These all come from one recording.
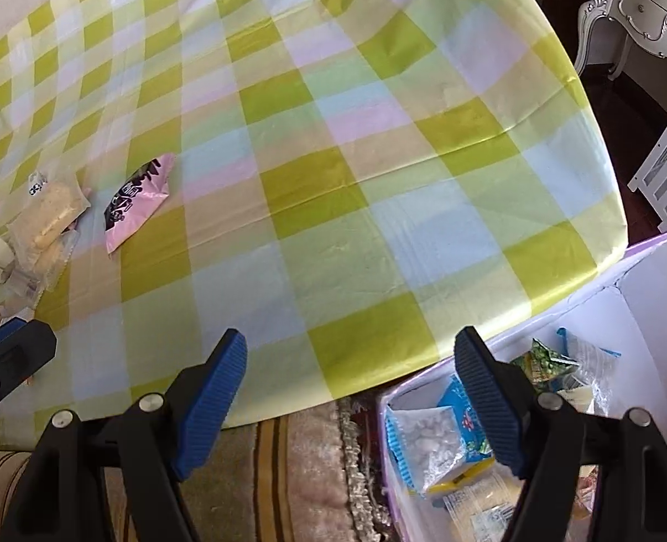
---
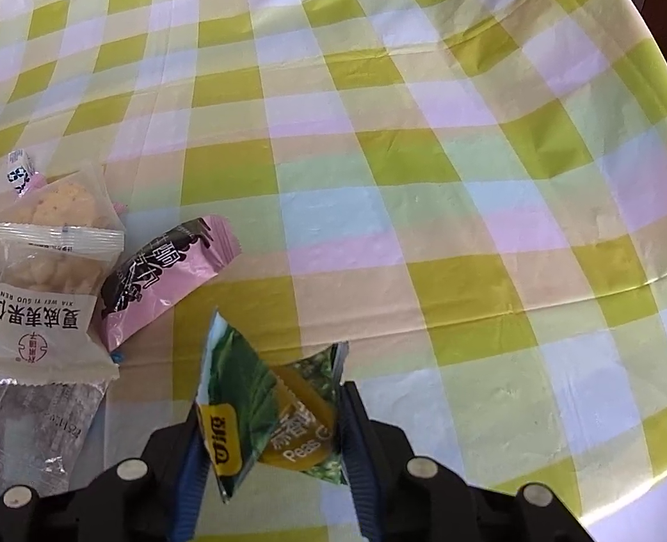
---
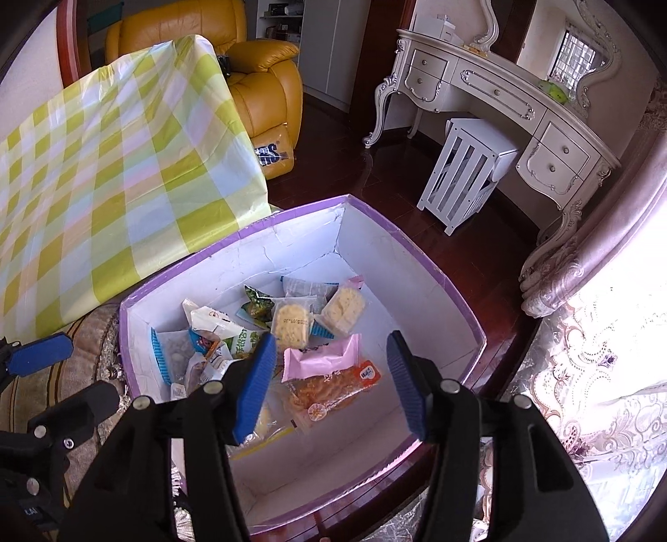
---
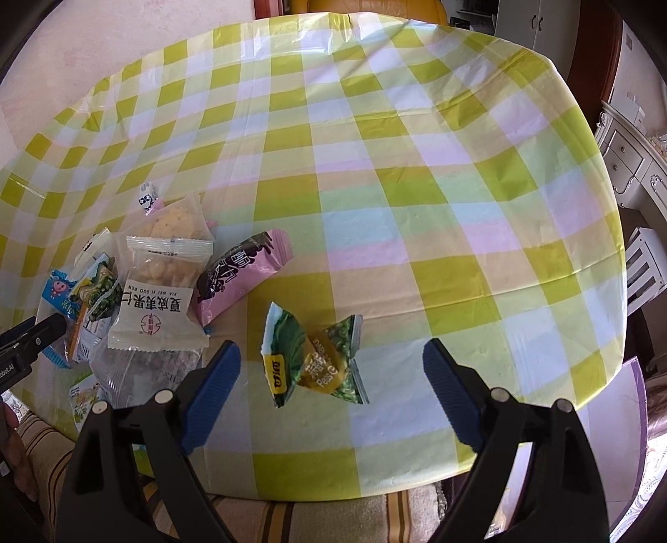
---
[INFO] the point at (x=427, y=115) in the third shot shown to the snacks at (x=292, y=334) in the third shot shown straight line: 1805mm
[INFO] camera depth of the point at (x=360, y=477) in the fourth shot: 107mm
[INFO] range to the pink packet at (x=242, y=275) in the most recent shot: 155mm
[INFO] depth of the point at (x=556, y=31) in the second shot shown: 241mm
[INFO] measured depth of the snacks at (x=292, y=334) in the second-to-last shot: 271mm
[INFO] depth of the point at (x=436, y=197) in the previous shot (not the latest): 1097mm
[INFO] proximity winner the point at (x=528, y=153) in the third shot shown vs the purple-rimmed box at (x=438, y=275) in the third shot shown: the purple-rimmed box at (x=438, y=275) in the third shot shown
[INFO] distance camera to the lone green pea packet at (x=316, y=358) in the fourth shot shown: 115mm
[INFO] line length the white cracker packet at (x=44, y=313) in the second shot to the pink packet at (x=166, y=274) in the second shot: 56mm
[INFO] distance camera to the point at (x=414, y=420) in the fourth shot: 123mm
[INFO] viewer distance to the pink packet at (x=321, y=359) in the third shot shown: 246mm
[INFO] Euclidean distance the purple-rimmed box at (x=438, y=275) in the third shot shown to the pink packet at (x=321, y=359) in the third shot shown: 155mm
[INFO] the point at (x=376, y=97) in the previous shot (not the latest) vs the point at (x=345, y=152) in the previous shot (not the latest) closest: the point at (x=376, y=97) in the previous shot (not the latest)
